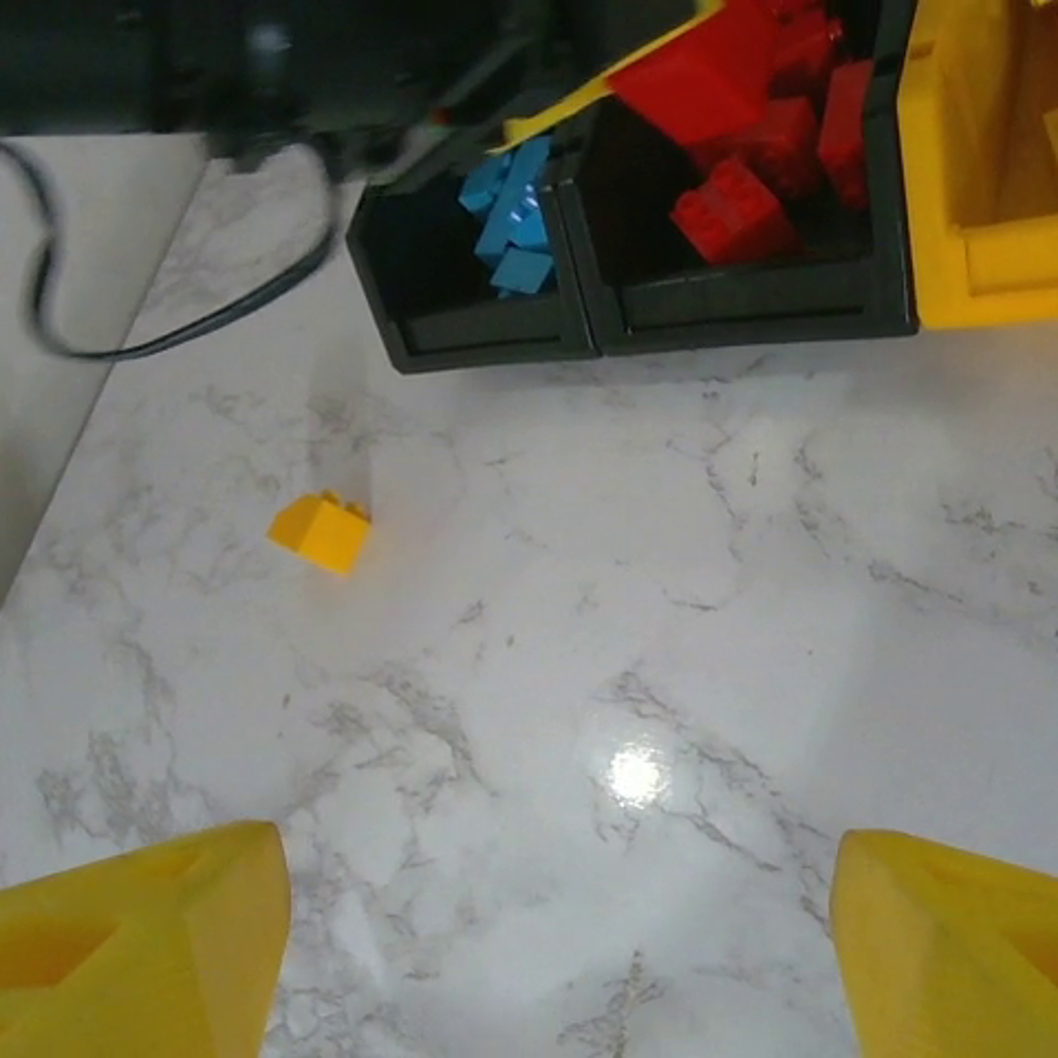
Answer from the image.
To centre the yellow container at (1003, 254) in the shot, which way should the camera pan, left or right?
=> Right.
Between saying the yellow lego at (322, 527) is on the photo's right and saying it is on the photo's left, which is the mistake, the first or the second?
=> The first.
